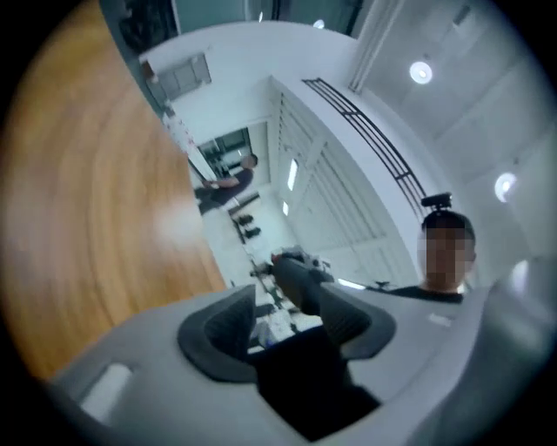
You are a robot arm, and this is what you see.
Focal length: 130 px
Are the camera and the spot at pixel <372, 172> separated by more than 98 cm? Yes.
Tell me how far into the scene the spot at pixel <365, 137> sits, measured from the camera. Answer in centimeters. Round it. Approx. 168 cm.
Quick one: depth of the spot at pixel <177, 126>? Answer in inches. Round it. Approx. 74 in.
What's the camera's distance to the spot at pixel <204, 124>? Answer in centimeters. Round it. Approx. 224 cm.
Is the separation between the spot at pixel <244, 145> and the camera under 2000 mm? No.
